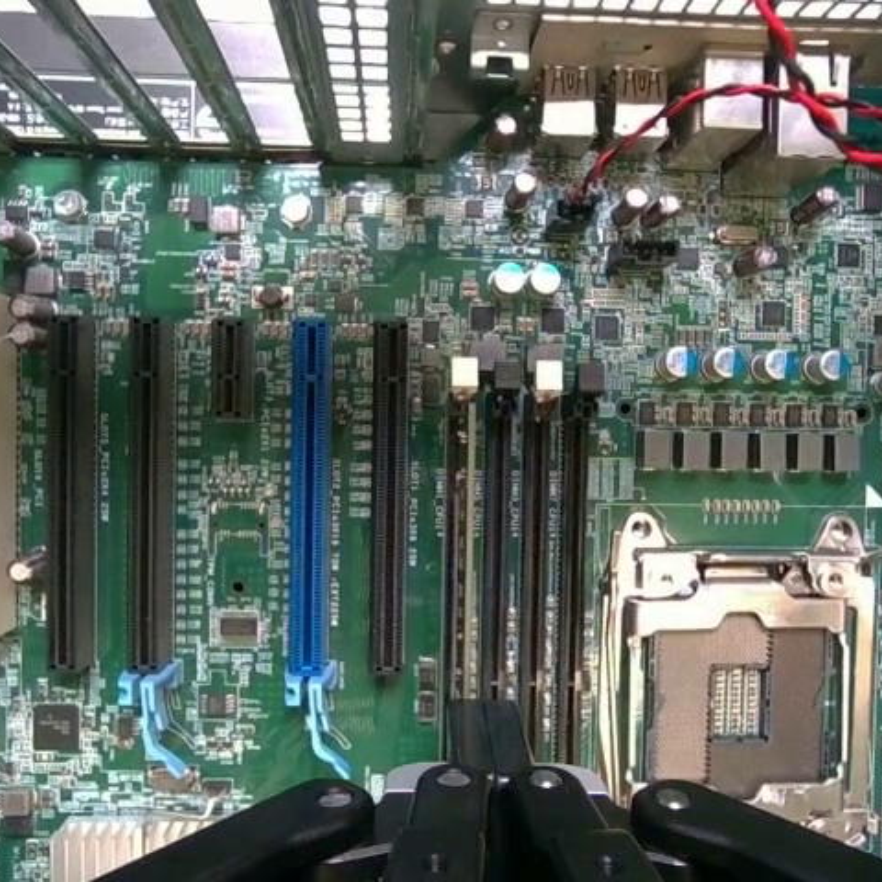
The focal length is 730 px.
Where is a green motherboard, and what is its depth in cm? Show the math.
Position in the image: (739, 463)
Endpoints: (440, 168), (444, 750)
Span in the image = sqrt((444 - 440)^2 + (750 - 168)^2) = 582 px
Actual span ≈ 15.6 cm
Distance from the camera = focal length * actual span / span in the image = 730 * 15.6 / 582 = 19.6 cm
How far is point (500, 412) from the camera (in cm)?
18.2
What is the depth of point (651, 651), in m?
0.19
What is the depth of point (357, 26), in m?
0.13
